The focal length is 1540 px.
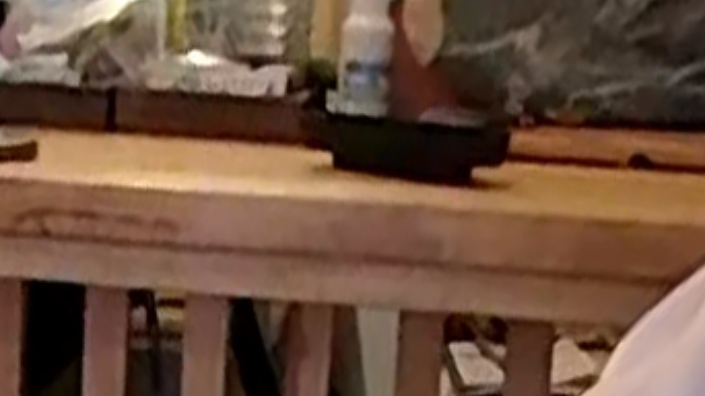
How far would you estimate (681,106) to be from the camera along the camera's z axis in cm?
97.3

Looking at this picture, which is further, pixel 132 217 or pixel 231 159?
pixel 231 159

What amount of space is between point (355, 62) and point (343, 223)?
306 millimetres

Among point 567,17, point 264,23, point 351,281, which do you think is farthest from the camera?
point 264,23

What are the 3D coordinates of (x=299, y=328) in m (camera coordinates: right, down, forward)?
(-0.034, 0.085, 1.001)

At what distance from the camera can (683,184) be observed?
2.957ft

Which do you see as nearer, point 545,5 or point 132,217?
point 132,217

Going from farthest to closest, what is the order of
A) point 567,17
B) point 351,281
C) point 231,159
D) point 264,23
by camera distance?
point 264,23
point 567,17
point 231,159
point 351,281

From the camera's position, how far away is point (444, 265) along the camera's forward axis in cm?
73.8

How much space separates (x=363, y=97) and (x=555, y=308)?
1.068 feet

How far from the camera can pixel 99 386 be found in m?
1.062

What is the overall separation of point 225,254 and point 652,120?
1.169 feet

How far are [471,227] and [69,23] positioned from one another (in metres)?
0.459

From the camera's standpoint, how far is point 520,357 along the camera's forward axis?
102.3 cm

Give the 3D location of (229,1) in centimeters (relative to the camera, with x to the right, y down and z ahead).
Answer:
(-9.5, -15.2, 119.8)

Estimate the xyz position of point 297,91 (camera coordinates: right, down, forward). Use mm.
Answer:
(-36, -69, 1003)

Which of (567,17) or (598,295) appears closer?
(598,295)

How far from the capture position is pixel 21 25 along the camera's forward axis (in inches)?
44.98

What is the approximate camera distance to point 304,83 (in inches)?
40.27

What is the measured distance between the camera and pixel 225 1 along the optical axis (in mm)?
1198

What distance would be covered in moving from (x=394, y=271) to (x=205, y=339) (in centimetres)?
30.7

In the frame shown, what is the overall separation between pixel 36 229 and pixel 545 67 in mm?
378

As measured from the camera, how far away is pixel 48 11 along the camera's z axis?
1.141m
